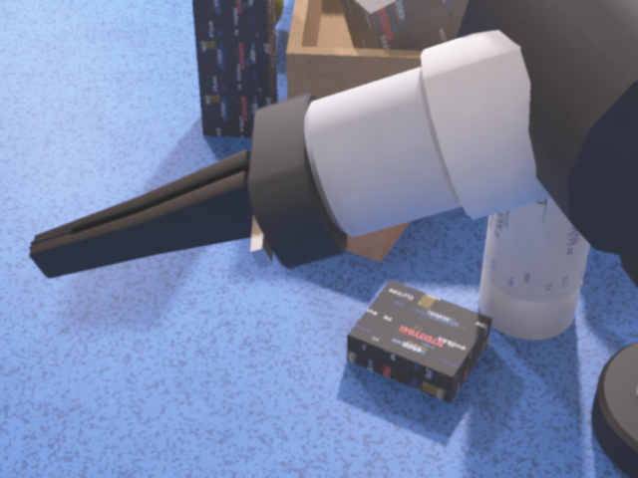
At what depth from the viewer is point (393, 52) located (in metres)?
0.938

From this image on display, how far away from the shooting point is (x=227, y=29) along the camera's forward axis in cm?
97.4

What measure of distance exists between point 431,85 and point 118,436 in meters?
0.437

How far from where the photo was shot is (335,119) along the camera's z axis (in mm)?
449

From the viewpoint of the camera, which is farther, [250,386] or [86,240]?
[250,386]

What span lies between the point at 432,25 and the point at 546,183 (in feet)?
1.888

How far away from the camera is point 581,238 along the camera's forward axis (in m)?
0.791

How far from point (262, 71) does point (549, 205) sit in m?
0.342

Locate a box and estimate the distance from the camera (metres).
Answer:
[419, 341], 0.807 metres

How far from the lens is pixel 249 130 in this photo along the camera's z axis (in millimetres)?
1043

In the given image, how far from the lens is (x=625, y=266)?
717mm

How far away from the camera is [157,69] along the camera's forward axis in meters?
1.142

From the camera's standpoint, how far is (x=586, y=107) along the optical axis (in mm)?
387

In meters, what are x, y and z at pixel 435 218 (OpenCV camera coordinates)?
(0.101, -0.018, 0.958)

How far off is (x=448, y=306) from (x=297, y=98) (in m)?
0.385

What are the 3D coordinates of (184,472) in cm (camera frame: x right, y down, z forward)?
(-9.1, 15.9, 75.1)

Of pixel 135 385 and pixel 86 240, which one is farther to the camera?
pixel 135 385

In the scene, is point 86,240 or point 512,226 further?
point 512,226
